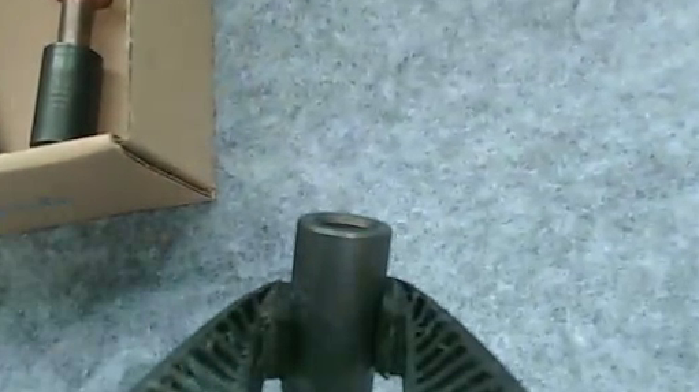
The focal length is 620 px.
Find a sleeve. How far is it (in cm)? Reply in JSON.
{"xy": [338, 260], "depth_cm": 11.4}
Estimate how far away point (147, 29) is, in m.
0.164
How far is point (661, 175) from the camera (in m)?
0.168
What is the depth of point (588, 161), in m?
0.173
